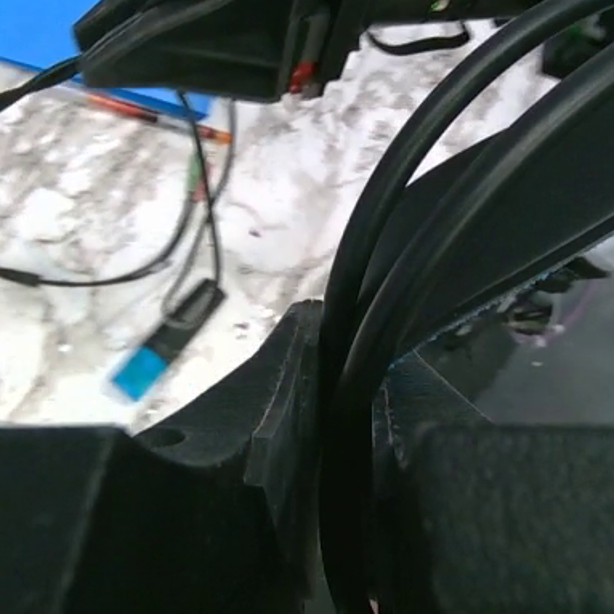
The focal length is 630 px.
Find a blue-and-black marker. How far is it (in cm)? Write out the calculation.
Location: (161, 350)
Endpoints: (123, 392), (217, 286)
Apparent size = √((217 - 123)² + (392 - 286)²) = 142 px
Physical size ≈ 10.3 cm
Depth = focal length · physical size / apparent size = 630 · 10.3 / 142 = 45.7 cm
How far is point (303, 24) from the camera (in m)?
0.235
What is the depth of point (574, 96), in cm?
9.5
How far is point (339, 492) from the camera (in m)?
0.099
